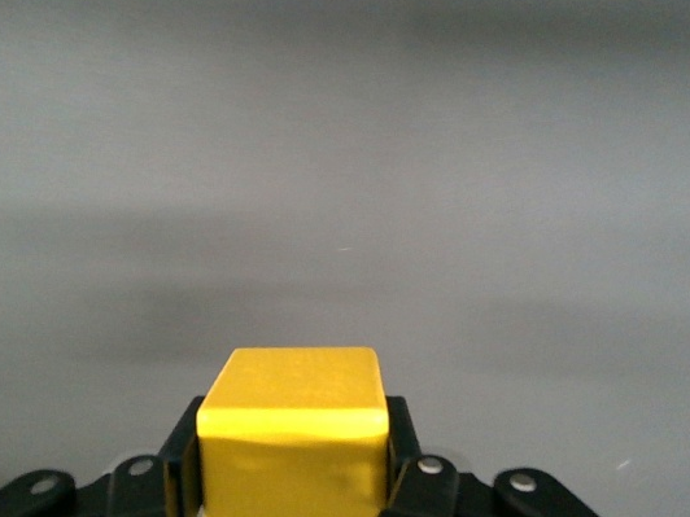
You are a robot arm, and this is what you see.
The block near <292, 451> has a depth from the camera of 12.3 cm.
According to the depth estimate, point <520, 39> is 33.3 cm from the camera.
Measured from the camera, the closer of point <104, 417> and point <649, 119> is point <649, 119>.
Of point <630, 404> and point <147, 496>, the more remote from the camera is point <630, 404>.
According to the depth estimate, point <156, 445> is 40.9 cm from the camera.
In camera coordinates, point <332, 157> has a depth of 35.1 cm.
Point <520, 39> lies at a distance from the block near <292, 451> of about 31.2 cm.
